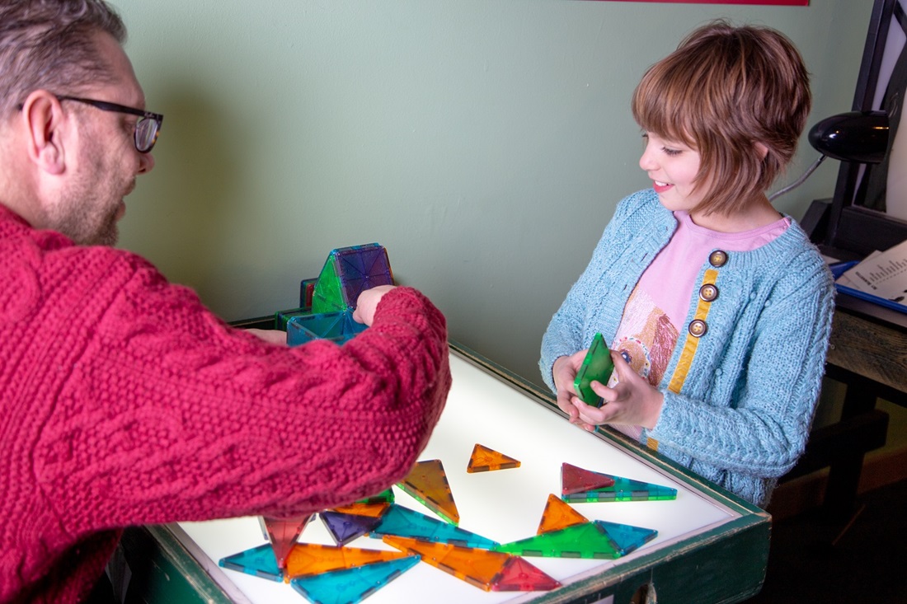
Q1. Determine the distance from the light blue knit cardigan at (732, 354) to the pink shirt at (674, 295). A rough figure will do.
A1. about 10 centimetres

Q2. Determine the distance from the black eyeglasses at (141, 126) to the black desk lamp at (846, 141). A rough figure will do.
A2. about 96 centimetres

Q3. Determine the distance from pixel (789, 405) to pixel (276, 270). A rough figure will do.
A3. about 64 centimetres

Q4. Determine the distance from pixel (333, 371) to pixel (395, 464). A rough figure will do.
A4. about 9 centimetres

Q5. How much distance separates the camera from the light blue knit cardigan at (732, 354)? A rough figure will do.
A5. about 144 centimetres

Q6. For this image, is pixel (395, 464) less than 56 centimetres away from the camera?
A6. nope

